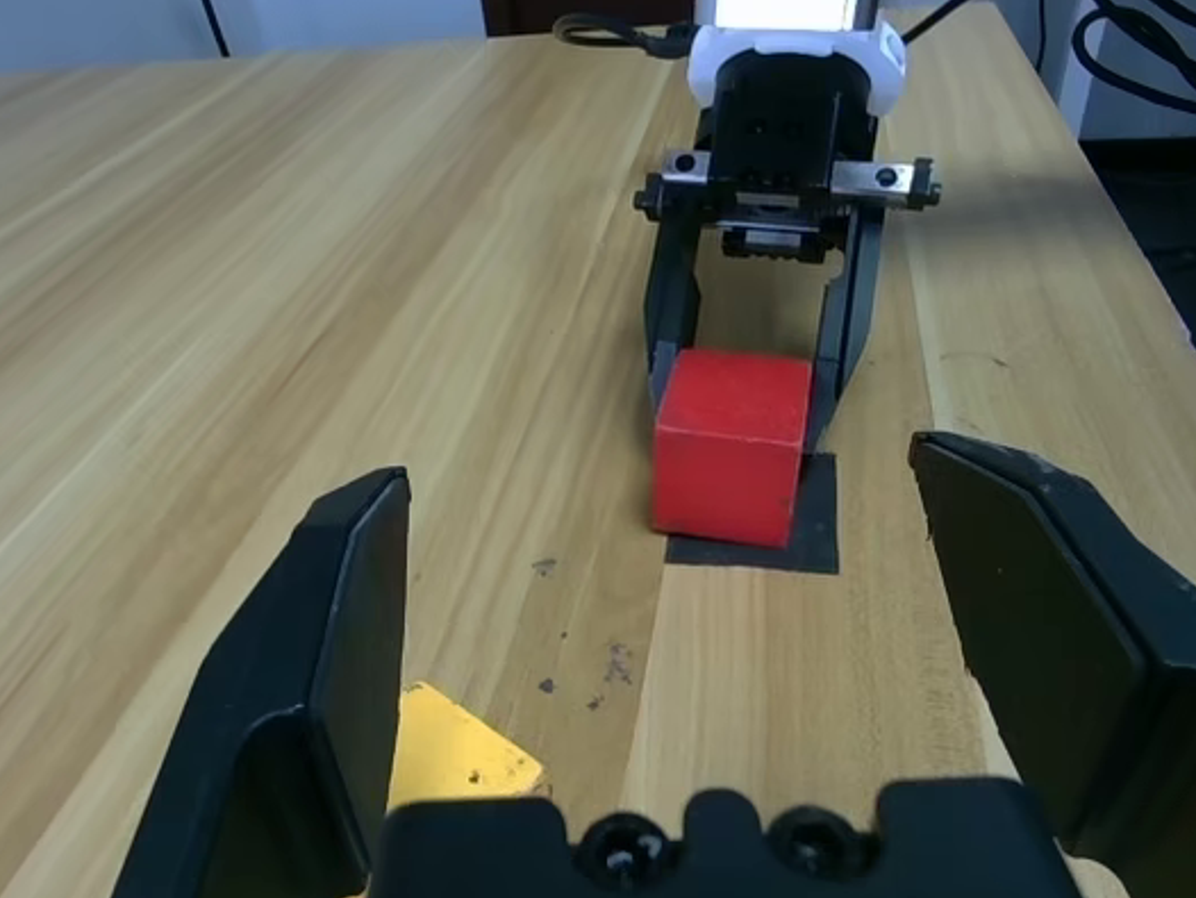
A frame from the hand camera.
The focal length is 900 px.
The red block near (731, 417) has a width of 3.9 cm.
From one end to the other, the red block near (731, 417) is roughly 5.5 cm.
